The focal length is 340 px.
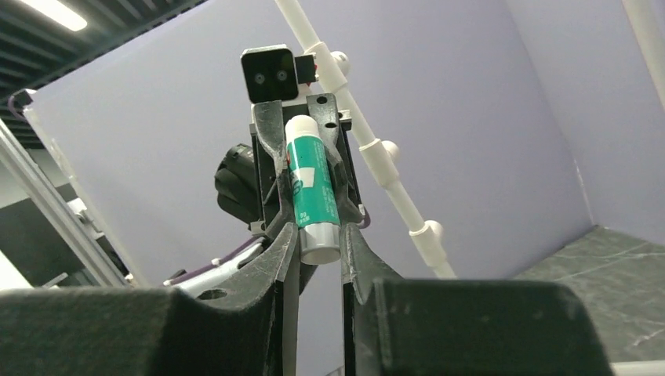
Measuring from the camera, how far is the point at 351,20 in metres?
0.710

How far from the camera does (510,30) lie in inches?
29.42

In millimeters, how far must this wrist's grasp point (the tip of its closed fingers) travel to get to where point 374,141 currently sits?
345

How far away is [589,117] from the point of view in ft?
2.266

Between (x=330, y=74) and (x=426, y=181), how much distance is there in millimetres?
407

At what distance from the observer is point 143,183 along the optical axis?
73.6cm

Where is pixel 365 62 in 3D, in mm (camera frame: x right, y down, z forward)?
(58, -265, 725)

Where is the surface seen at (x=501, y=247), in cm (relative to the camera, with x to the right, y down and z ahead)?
(39.4, 14.7, 82.0)

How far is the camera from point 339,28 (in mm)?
710

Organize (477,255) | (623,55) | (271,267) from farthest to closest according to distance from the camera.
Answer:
(477,255)
(623,55)
(271,267)

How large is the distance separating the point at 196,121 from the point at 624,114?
832 millimetres

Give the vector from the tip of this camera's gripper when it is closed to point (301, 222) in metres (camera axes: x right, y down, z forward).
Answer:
(-0.010, -0.003, -0.001)

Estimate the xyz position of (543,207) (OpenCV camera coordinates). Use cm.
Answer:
(49.4, 5.2, 81.7)

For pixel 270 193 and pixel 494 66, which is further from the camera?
pixel 494 66

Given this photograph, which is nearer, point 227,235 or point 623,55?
point 623,55

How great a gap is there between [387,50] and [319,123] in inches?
22.06

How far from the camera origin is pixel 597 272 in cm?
69.3

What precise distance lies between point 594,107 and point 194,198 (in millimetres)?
848

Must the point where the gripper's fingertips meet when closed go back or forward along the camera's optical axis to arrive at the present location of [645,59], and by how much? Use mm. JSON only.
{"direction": "forward", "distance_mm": 339}

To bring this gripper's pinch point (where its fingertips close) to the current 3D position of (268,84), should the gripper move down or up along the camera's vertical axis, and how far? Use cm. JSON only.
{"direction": "up", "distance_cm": 10.1}

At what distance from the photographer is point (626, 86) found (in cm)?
58.0

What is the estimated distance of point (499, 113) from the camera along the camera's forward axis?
0.771m

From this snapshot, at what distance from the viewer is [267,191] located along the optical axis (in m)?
0.238

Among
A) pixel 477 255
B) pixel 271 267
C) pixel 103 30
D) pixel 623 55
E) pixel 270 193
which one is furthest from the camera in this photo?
pixel 103 30

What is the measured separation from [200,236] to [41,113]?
0.411 metres

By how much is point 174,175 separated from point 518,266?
83.7cm
